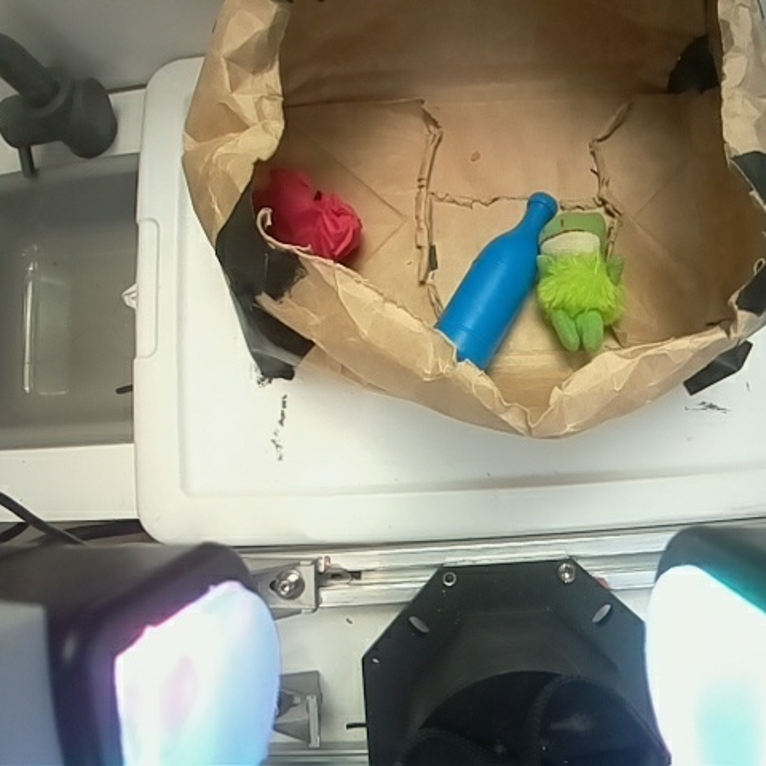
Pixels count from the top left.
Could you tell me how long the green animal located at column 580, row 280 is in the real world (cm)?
about 7.1 centimeters
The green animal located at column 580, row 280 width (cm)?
about 4.2 centimeters
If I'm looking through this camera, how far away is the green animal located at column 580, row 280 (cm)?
about 26.6 centimeters
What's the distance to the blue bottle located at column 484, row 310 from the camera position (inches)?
about 10.7 inches
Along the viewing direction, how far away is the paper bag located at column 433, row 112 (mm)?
about 310 millimeters
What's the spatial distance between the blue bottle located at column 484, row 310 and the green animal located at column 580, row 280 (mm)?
about 51 millimeters
